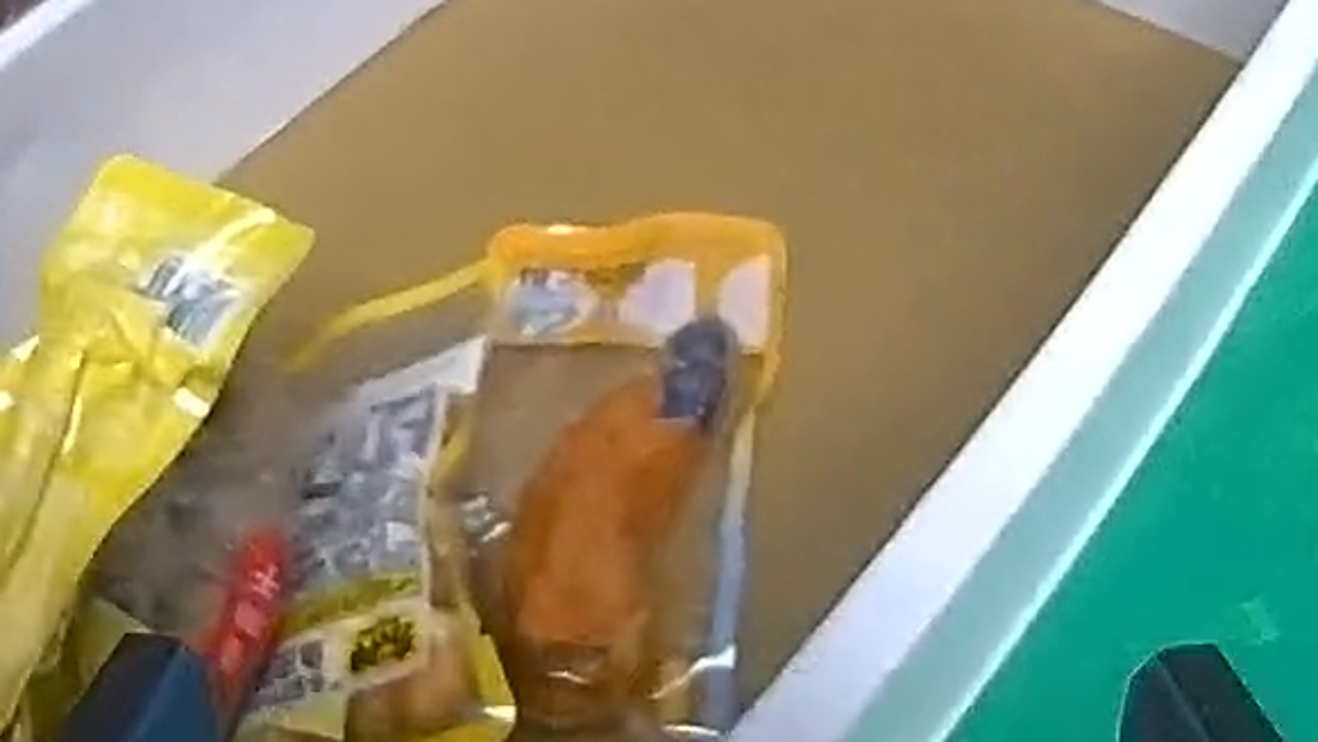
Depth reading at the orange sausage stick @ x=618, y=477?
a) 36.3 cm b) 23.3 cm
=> a
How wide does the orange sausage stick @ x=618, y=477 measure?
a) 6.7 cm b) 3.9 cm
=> b
